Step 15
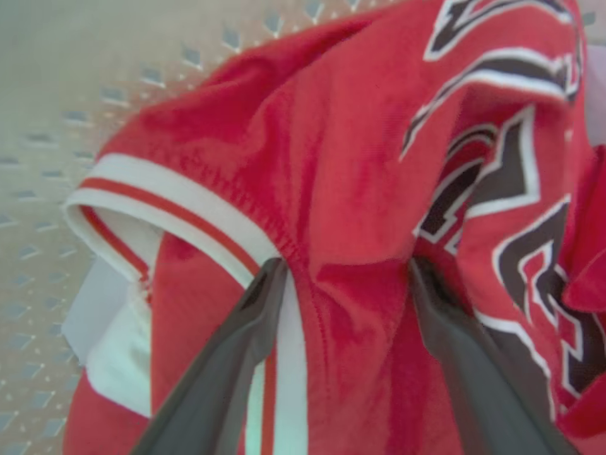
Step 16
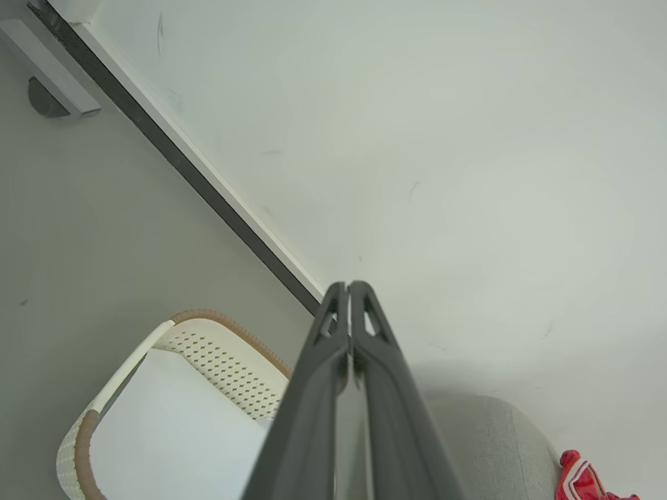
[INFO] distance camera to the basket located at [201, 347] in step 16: 469mm.
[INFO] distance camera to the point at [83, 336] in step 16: 441mm.
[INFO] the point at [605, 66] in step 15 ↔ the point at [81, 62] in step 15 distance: 264mm.
